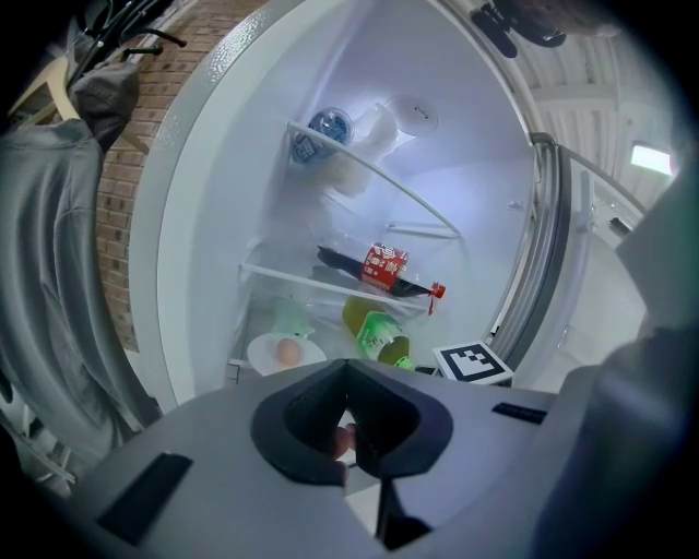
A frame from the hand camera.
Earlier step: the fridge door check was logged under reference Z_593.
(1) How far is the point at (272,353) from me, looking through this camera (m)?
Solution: 0.270
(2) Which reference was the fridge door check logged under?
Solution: Z_593
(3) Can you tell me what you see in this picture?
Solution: A gripper faces an open white fridge holding bottles and an egg in a white dish, with a grey garment on a hanger beside a brick wall.
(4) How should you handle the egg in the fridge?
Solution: Gently, with a light grip.
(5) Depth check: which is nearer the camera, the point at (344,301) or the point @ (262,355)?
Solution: point @ (262,355)
